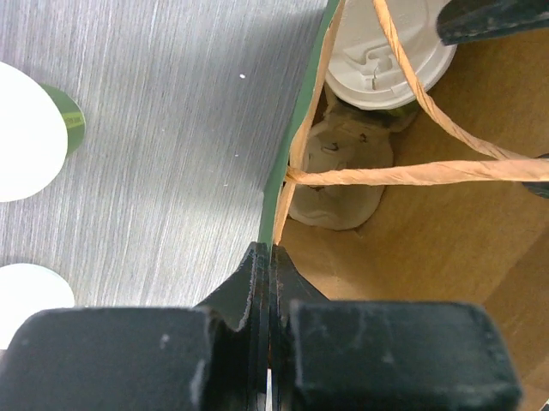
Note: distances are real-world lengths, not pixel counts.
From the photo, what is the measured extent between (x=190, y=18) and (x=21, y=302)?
0.323 metres

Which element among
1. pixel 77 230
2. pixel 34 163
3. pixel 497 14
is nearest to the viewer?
pixel 497 14

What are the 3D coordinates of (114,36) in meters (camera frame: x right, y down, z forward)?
(-0.146, -0.155, 0.302)

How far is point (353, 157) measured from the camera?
1.052 ft

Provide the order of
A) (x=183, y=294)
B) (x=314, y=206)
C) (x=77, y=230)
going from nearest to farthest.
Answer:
(x=314, y=206), (x=77, y=230), (x=183, y=294)

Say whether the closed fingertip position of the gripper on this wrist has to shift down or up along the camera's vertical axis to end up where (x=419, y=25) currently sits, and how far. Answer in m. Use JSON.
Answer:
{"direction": "up", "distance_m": 0.127}

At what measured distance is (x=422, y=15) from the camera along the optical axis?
0.196 meters

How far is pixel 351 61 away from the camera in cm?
22.4

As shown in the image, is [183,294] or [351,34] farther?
[183,294]

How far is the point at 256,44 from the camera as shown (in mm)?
332

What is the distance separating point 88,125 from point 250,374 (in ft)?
1.088

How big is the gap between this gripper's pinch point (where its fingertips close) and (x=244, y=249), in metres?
0.254

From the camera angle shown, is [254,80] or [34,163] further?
[254,80]

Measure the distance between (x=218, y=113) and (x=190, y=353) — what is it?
0.336 meters

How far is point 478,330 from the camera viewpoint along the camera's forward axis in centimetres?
3.3

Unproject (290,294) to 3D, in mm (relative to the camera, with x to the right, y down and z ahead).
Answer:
(4, 23, 87)

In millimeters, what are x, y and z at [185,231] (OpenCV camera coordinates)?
(-100, 27, 375)

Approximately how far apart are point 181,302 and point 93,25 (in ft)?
0.985

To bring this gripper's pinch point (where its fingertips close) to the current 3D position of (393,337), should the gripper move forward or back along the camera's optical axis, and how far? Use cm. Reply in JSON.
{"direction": "back", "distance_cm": 11.7}

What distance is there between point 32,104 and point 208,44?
0.557 feet

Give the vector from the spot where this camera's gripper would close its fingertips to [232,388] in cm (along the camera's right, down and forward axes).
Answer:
(-0.3, 1.0, -9.8)

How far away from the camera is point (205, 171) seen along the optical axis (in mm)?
360

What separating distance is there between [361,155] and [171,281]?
254 millimetres

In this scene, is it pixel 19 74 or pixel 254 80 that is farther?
pixel 254 80

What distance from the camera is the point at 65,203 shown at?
1.107ft

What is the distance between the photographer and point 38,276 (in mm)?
341

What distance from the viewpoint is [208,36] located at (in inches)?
12.59
